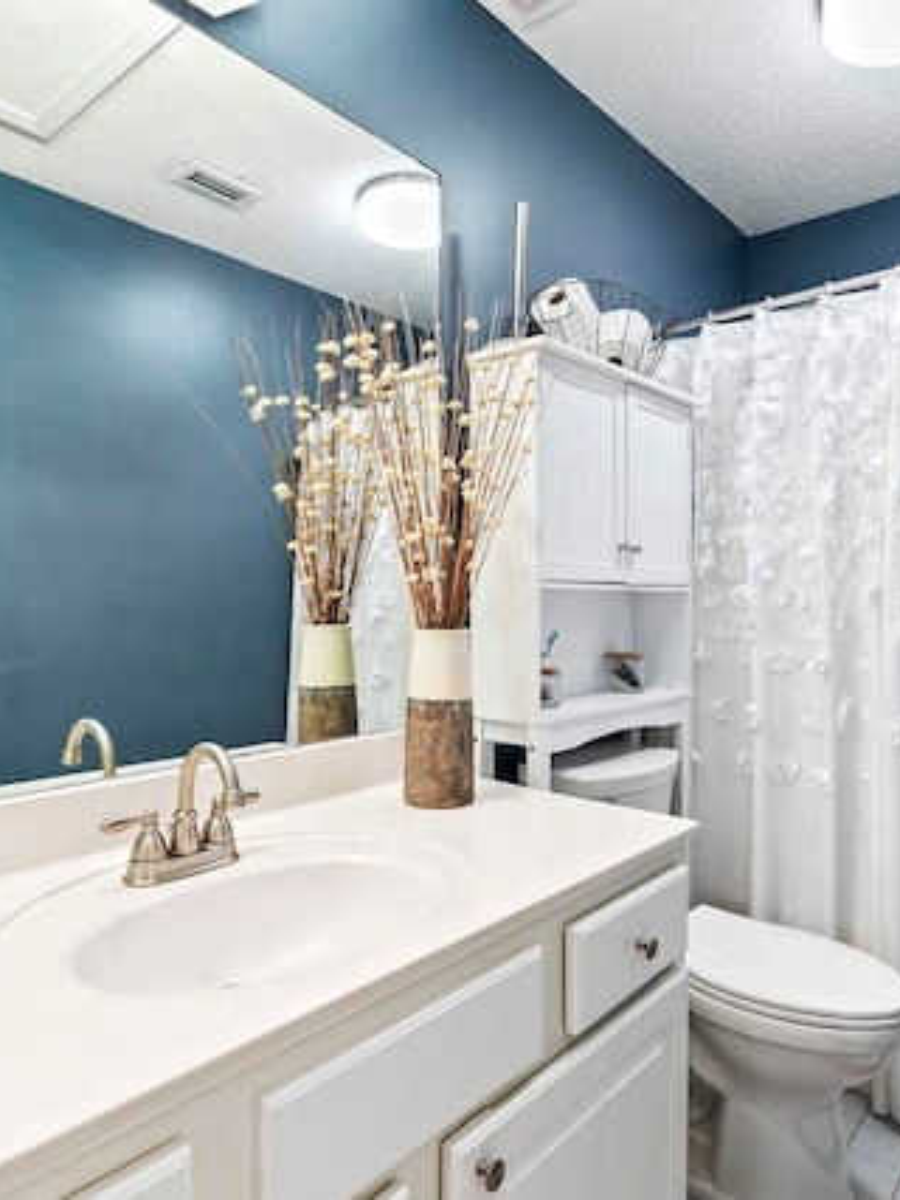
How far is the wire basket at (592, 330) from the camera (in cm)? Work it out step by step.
Edge pixels: (530, 296), (666, 344)
Actual size ≈ 33.4 cm
Size in the image = √((666 - 530)² + (344 - 296)²) = 144 px
Focal length ≈ 790 px
Depth = focal length × actual size / size in the image = 790 × 33.4 / 144 = 183.2 cm
